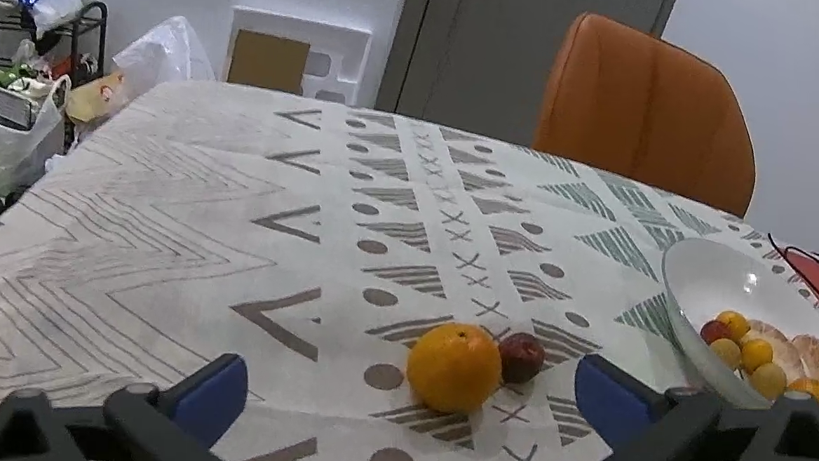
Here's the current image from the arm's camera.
Keeping the orange located at (455, 361) where it is, which way must the bowl located at (708, 278) be moved to reach it, right or left? Left
Would a robot that picked up the black rack located at (93, 15) and carried it to the small dark red fruit located at (522, 351) need to move it farther from the camera or closer to the camera? Closer
Relative to the small dark red fruit located at (522, 351), tell me if the bowl located at (708, 278) is right or left in the image. Right
Does the orange located at (455, 361) come in narrower than 86 mm? Yes
Getting the black rack located at (93, 15) to the orange located at (455, 361) means moving it which way on screen, right or left? Right
